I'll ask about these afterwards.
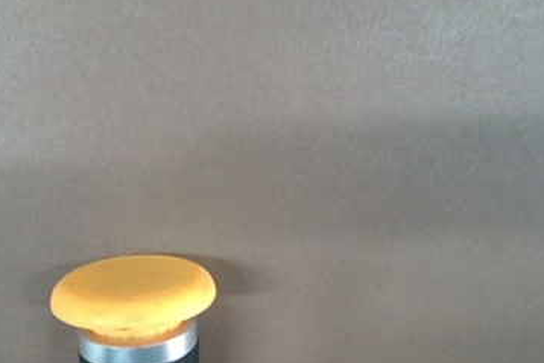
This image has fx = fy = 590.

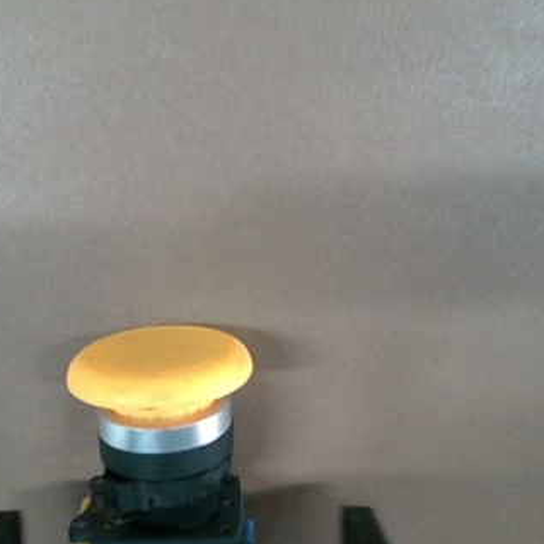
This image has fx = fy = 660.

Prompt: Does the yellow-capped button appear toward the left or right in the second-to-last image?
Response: Left

